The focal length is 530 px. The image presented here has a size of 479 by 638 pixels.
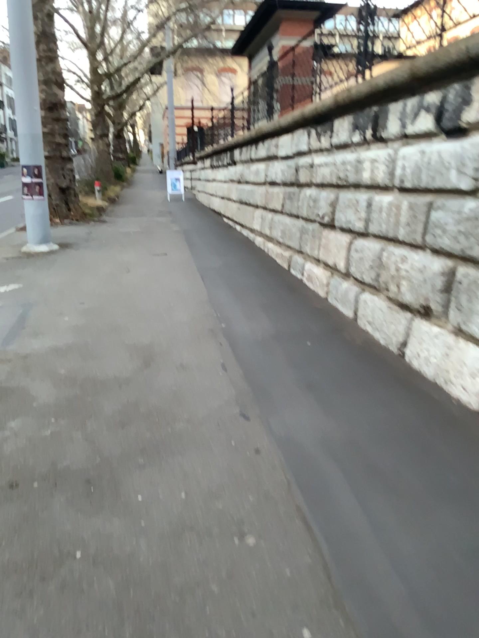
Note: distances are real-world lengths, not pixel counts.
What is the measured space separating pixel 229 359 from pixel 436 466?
79.1 inches

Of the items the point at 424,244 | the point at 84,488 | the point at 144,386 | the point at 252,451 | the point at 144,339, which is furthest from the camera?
the point at 144,339

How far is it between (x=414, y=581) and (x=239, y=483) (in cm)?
95

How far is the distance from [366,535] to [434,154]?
10.0 feet

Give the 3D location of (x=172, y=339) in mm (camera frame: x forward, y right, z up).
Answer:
(4891, -615, -250)

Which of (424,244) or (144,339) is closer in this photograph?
(424,244)

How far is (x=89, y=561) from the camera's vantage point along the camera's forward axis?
7.12 ft

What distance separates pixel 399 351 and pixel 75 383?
2656 mm

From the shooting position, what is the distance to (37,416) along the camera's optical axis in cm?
350

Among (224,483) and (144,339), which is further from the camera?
(144,339)

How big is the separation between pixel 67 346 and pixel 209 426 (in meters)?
2.06

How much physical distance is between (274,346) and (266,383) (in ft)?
2.64

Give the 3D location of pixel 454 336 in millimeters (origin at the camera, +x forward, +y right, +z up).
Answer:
(3748, 1532, -174)

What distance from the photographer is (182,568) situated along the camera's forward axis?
212 centimetres

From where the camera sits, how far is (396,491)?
2580 mm

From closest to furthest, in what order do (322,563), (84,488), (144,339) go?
(322,563), (84,488), (144,339)

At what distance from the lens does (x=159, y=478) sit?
2.74 metres

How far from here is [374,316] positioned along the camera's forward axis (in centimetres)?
494

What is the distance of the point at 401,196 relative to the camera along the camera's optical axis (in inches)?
182

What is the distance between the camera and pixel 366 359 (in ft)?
14.4

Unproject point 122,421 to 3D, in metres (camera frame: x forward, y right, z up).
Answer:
(3.38, -0.74, -0.70)

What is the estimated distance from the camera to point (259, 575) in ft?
6.80
